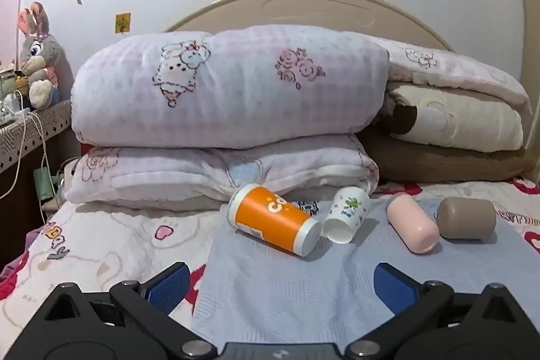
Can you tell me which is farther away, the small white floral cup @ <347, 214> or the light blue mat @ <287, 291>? the small white floral cup
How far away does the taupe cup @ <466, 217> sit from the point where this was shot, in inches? around 16.4 in
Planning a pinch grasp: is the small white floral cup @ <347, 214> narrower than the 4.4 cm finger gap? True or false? false
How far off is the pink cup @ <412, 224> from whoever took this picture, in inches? around 16.5 in
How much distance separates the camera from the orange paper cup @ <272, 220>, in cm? around 42.0 cm
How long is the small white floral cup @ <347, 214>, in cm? around 10.1 cm
